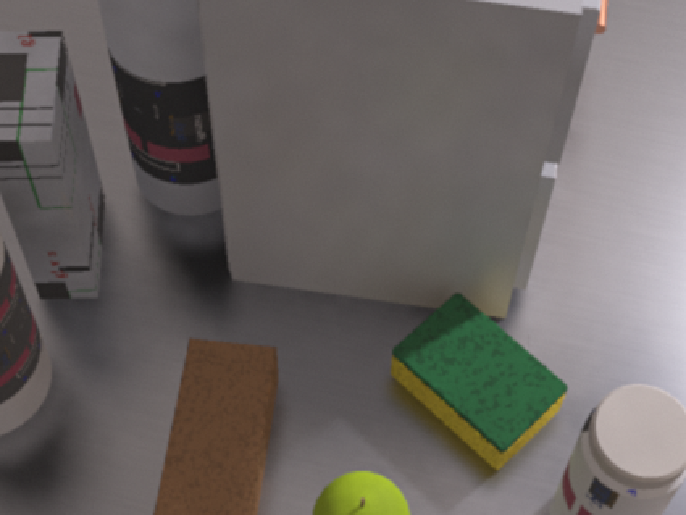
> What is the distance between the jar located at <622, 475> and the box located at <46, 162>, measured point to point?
roughly 382 millimetres
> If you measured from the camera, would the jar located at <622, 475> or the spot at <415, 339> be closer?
the jar located at <622, 475>
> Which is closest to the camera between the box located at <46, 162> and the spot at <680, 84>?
the box located at <46, 162>
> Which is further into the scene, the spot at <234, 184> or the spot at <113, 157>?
the spot at <113, 157>
